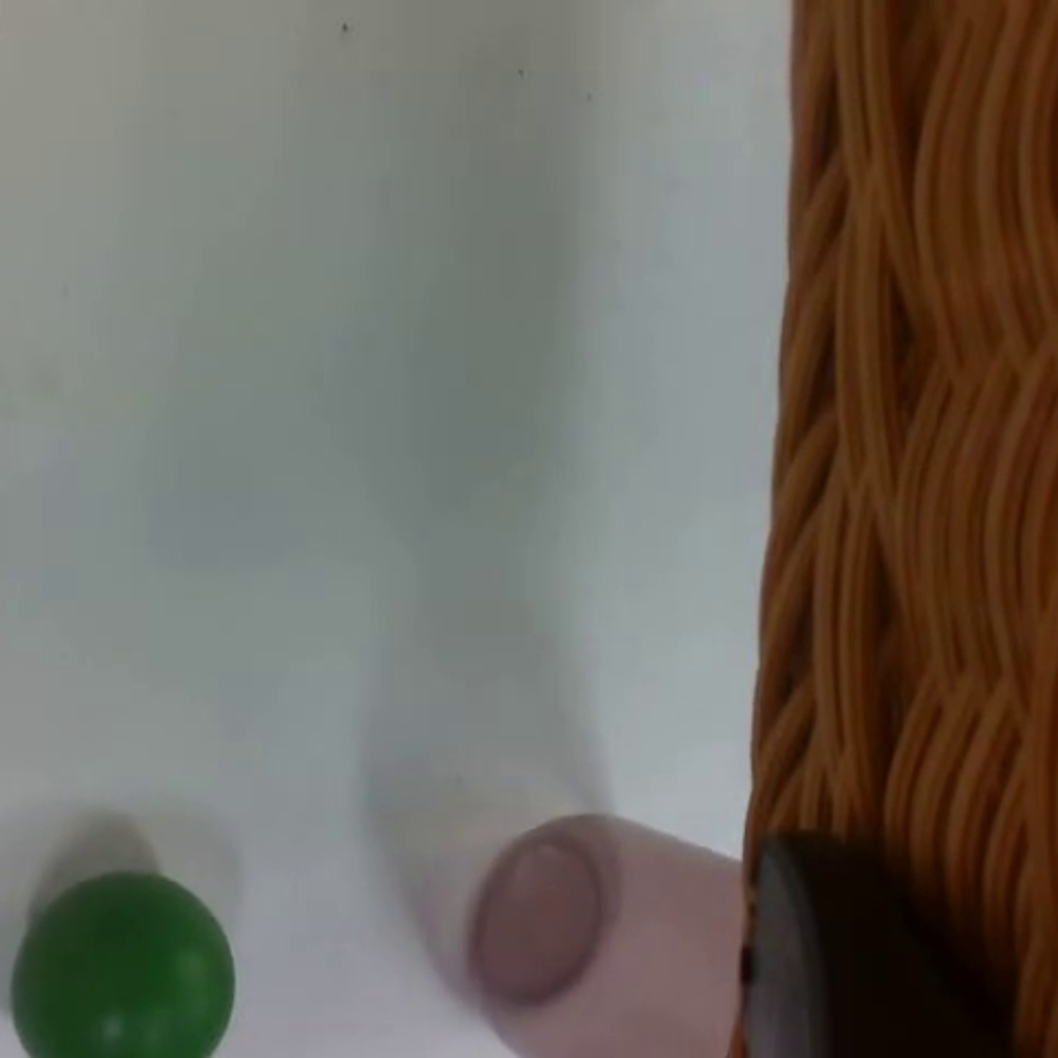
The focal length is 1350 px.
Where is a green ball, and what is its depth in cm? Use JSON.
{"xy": [122, 975], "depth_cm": 25.7}
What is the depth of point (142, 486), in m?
0.292
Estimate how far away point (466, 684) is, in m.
0.341
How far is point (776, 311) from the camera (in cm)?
38.8
